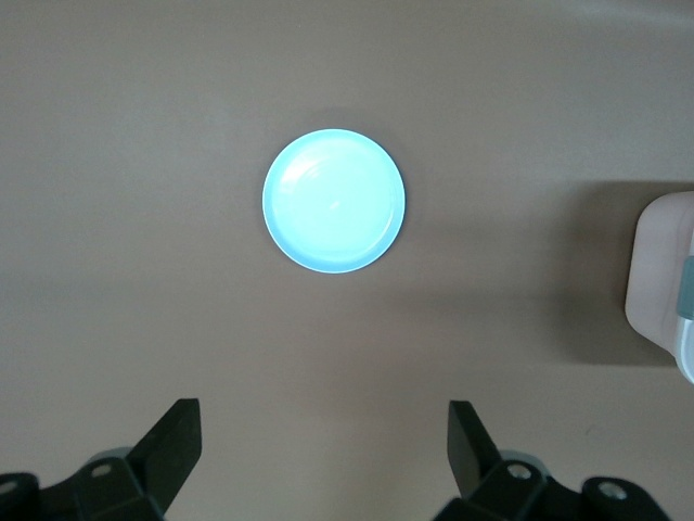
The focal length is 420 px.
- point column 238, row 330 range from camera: 59.9 centimetres.
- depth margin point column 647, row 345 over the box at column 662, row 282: 10.4 centimetres.
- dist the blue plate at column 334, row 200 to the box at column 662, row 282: 40.7 centimetres.
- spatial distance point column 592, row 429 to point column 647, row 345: 14.5 centimetres.
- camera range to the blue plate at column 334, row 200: 56.0 centimetres.
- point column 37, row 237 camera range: 58.1 centimetres.
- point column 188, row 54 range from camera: 53.6 centimetres.
